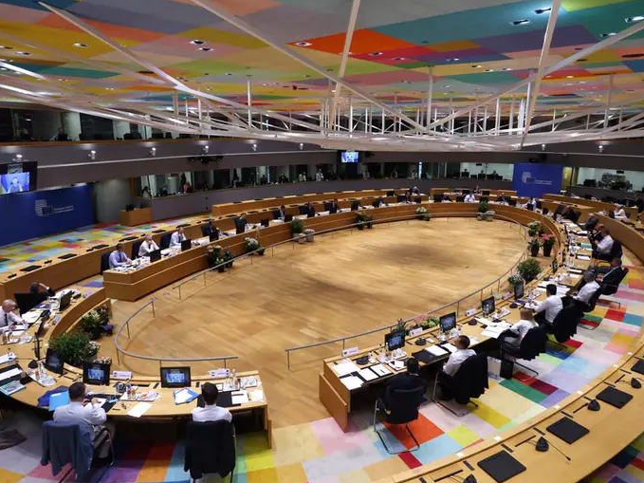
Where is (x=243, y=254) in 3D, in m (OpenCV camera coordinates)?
(-2.60, 0.43, 14.22)

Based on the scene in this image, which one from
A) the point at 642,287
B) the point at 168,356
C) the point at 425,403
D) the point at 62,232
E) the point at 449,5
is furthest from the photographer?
the point at 62,232

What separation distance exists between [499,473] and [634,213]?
59.2ft

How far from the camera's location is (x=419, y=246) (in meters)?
16.0

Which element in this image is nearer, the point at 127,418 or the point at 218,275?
the point at 127,418

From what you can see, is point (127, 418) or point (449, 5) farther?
point (127, 418)

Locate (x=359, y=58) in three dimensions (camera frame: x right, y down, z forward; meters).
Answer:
(0.54, -2.59, 6.01)

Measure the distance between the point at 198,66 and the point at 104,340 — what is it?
18.5 ft

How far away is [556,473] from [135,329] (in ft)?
26.6

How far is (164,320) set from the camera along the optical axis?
971 cm

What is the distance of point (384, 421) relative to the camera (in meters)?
6.02

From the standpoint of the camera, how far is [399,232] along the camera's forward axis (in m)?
18.3

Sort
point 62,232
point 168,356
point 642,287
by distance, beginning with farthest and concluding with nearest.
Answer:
1. point 62,232
2. point 642,287
3. point 168,356

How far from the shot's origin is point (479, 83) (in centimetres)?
852

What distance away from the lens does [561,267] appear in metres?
10.7

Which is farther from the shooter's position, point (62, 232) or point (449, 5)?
point (62, 232)

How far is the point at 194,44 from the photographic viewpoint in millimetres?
5397

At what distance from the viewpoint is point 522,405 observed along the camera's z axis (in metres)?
6.30

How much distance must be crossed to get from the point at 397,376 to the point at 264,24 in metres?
4.41

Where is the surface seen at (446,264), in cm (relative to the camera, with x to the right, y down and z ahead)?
(396, 72, 1367)

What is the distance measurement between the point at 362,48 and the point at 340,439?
5.09 m

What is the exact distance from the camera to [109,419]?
535 centimetres

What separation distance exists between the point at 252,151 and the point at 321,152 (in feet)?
16.2
